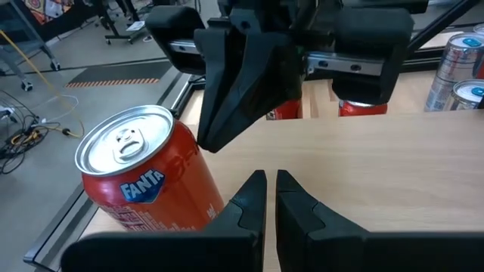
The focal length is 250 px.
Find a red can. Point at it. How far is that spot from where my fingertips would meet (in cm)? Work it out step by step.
Where the fingertips would meet: pixel (266, 181), depth: about 11.0 cm
Red can: pixel (148, 182), depth: about 12.1 cm
Forward = object depth - fingertip depth = 12.1 - 11.0 = 1.1 cm
Right of the fingertips: about -5.8 cm
Down from the fingertips: about 0.3 cm
Distance = sqrt(forward^2 + right^2 + down^2) = sqrt(1.1^2 + (-5.8)^2 + 0.3^2) = 5.9 cm
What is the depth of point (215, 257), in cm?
3.5
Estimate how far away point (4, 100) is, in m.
2.934
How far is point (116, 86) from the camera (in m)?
2.761
